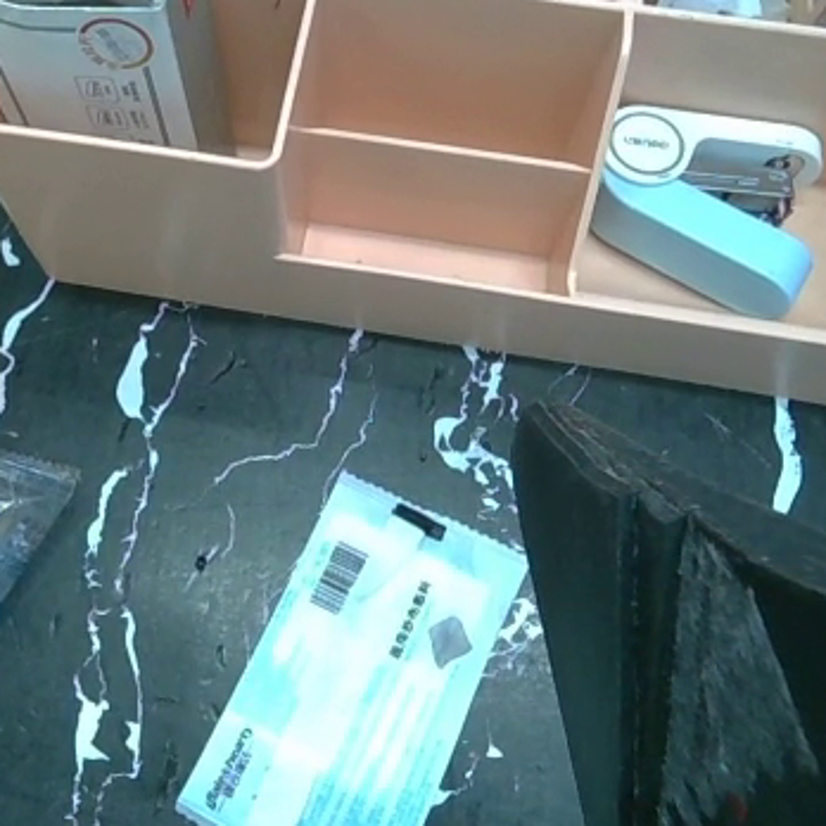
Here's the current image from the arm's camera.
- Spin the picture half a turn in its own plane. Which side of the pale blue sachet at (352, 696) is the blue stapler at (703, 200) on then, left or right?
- left
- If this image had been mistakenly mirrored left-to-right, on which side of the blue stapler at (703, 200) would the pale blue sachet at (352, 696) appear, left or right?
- right
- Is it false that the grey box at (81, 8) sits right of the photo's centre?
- yes
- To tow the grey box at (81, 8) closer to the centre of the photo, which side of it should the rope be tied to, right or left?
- right
